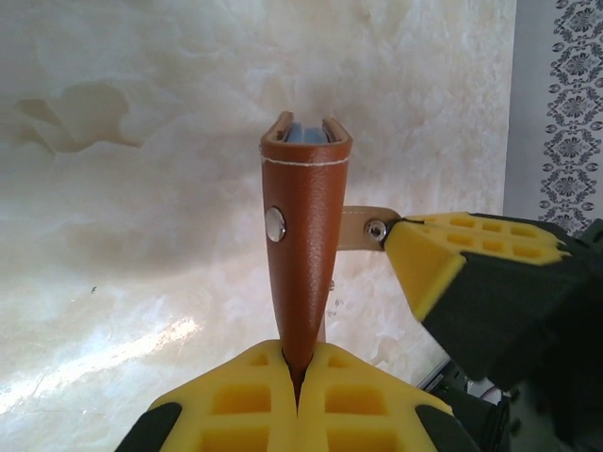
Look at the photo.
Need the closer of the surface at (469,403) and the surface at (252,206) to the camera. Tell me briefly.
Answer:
The nearer one is the surface at (252,206).
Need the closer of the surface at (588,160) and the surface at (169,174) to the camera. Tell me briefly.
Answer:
The nearer one is the surface at (169,174).
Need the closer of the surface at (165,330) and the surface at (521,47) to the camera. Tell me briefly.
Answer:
The nearer one is the surface at (165,330).
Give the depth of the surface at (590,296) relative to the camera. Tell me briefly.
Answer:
I'd say 124 millimeters.
